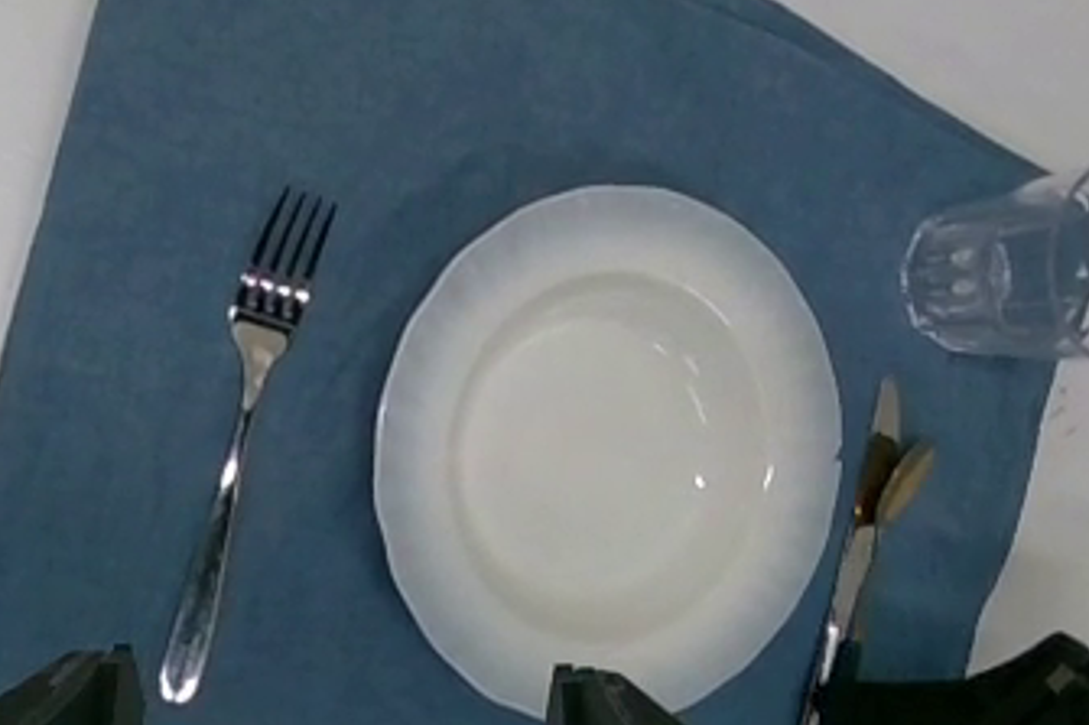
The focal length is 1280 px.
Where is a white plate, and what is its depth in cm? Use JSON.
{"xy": [606, 450], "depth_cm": 52.4}
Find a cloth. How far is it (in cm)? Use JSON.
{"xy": [355, 11], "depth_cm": 46.6}
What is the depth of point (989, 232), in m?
0.557
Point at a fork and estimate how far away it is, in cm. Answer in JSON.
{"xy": [274, 290], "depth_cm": 46.8}
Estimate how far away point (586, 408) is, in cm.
51.7
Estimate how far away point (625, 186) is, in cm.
48.1
